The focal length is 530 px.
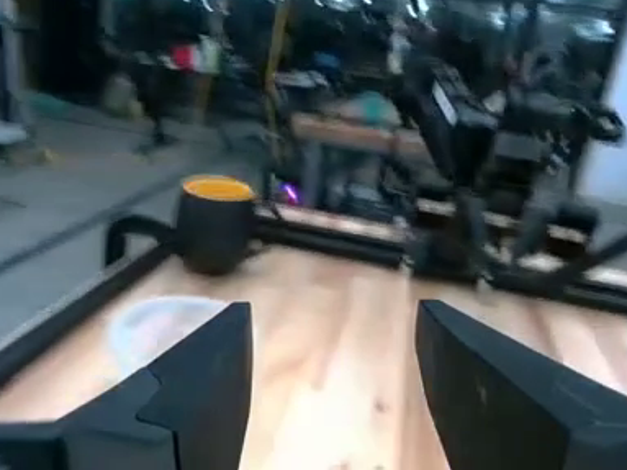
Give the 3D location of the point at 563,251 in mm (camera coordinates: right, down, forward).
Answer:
(270, 18, 582)

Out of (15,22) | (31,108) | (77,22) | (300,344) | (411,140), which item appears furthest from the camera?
(31,108)

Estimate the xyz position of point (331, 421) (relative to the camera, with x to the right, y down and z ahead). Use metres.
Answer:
(0.015, 0.158, 0.450)

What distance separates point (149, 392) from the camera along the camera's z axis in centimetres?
6.6

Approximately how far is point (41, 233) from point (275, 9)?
9.898 feet

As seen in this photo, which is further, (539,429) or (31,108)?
(31,108)

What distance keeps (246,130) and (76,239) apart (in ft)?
8.16

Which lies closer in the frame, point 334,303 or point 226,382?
point 226,382

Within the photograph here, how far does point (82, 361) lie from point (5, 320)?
6.225ft

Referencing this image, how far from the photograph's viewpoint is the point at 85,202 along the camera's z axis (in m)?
3.51

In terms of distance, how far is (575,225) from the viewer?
56.6 centimetres

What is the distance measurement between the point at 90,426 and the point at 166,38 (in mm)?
5701

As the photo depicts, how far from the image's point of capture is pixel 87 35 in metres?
5.34

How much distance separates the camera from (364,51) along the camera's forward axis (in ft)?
15.54

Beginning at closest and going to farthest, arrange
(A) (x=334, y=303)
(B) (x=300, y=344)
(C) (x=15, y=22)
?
1. (B) (x=300, y=344)
2. (A) (x=334, y=303)
3. (C) (x=15, y=22)

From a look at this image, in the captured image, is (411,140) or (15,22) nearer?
(411,140)

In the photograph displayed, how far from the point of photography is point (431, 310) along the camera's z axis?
0.10 meters

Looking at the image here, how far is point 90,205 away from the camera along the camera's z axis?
3.49m

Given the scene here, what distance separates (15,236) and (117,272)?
8.590ft

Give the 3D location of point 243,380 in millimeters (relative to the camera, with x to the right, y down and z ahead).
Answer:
(-12, 25, 90)

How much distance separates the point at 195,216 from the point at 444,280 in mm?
373

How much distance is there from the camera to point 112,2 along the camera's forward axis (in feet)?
17.14

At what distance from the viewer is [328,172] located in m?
2.13
